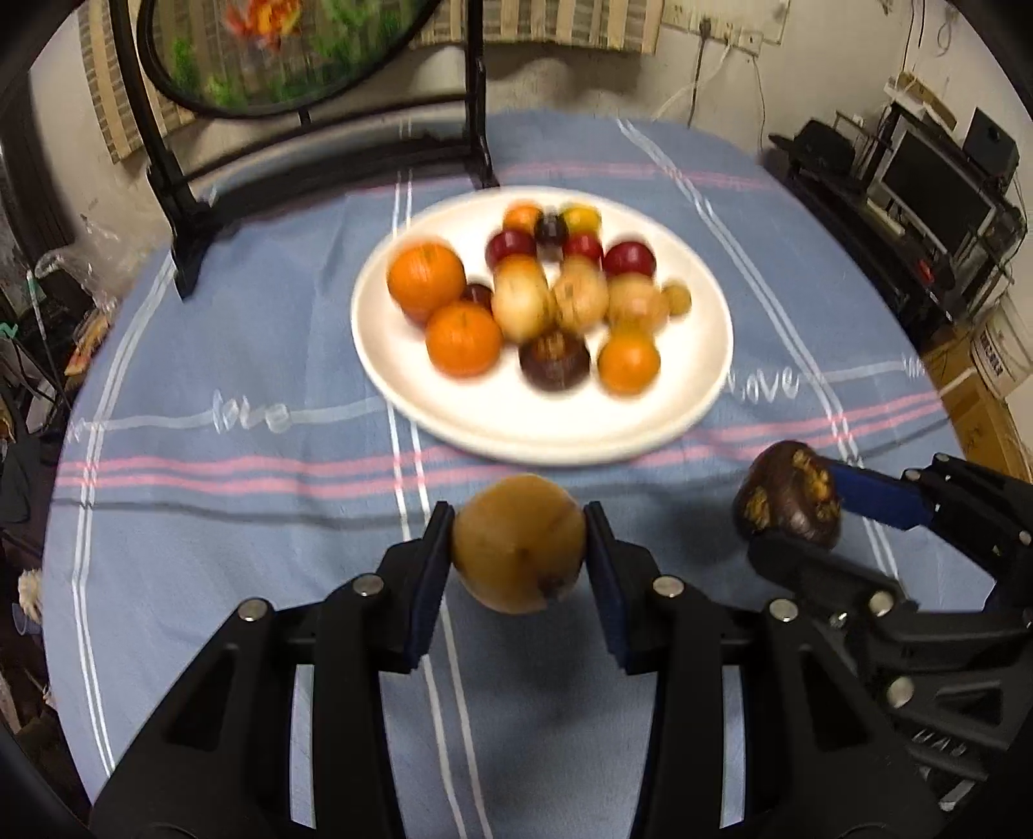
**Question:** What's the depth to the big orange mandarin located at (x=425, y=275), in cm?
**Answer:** 20.4 cm

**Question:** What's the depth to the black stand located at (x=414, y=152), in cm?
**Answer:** 34.0 cm

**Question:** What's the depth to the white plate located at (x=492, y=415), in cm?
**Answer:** 22.7 cm

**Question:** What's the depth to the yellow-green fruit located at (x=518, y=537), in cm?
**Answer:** 9.8 cm

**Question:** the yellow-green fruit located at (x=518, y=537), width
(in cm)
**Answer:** 3.9 cm

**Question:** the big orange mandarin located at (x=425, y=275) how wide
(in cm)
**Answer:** 4.3 cm

